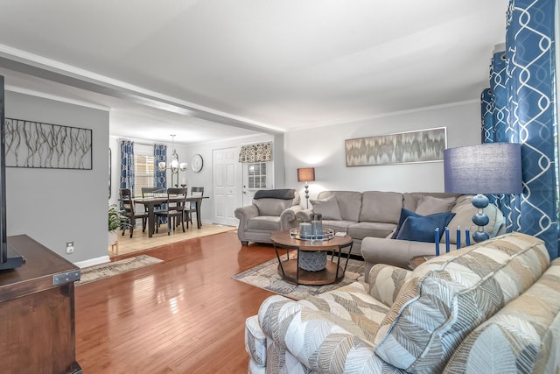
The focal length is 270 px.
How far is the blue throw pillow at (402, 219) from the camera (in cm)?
233.2
